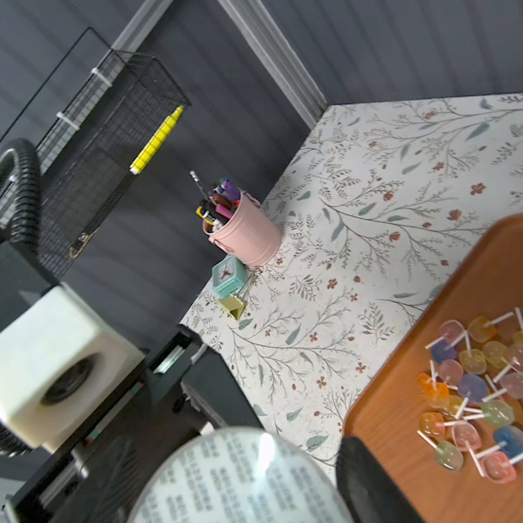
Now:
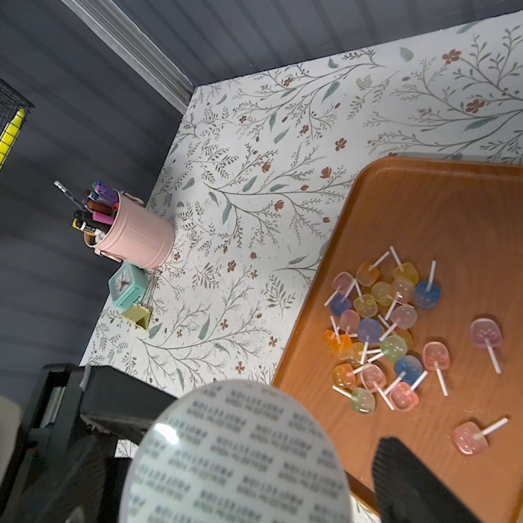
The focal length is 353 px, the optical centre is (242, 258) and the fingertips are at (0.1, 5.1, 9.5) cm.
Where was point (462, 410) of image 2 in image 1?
out of view
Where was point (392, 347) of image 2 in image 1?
[495, 412]
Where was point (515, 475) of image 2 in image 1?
out of view
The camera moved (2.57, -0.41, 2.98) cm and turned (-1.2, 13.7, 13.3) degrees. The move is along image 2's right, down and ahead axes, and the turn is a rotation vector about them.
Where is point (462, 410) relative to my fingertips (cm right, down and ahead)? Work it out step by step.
Same point in image 1: out of view, so can't triangulate
Estimated depth ≈ 28.4 cm
Right of the camera ≈ 17.8 cm
Down from the camera ≈ 11.4 cm
Offset = (right, down, depth) - fingertips = (17.8, 11.4, 28.4) - (0.1, 5.1, 9.5) = (17.7, 6.3, 18.9) cm
Between the fingers? no
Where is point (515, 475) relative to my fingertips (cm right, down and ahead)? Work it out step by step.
Same point in image 1: out of view, so can't triangulate
Estimated depth ≈ 25.3 cm
Right of the camera ≈ 19.7 cm
Down from the camera ≈ 14.5 cm
Offset = (right, down, depth) - fingertips = (19.7, 14.5, 25.3) - (0.1, 5.1, 9.5) = (19.6, 9.4, 15.8) cm
Between the fingers? no
